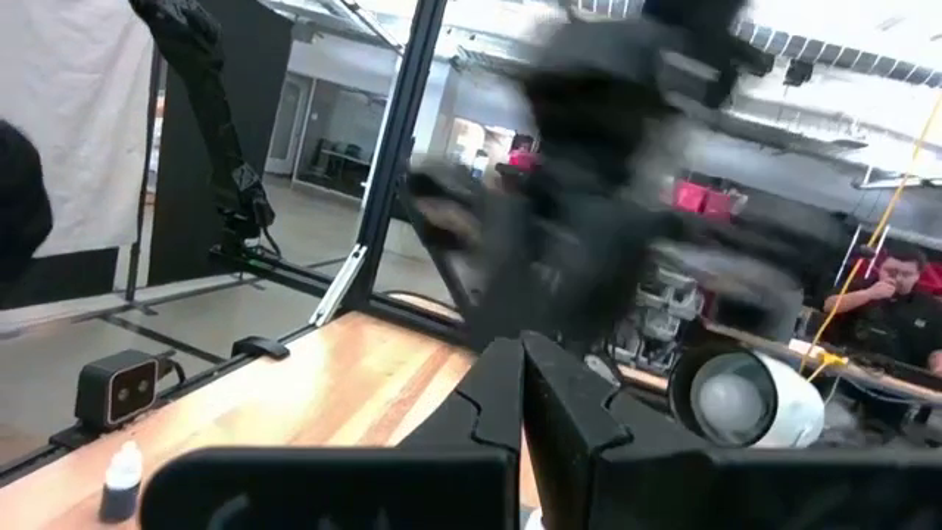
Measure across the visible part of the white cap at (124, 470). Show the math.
Physical span ≈ 2.6 cm
Endpoints: (124, 443), (124, 488)
Apparent span = 488 − 443 = 45 px
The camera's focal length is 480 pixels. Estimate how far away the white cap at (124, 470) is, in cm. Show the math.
Depth = focal length × physical span / apparent span = 480 × 2.6 / 45 = 27.7 cm
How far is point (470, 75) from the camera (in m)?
4.728
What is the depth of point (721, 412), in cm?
48.8
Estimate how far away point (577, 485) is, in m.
0.067
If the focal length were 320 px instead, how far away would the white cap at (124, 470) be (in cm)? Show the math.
Depth = focal length × physical span / apparent span = 320 × 2.6 / 45 = 18.5 cm
